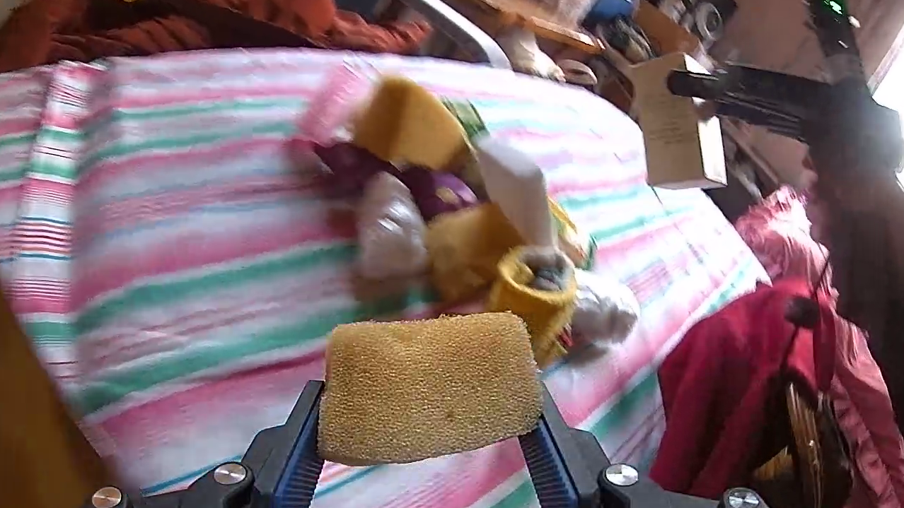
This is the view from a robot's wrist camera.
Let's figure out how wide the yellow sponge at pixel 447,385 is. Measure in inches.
1.3 in.
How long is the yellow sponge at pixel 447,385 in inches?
2.1 in.
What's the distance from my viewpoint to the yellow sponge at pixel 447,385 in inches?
4.0 in.
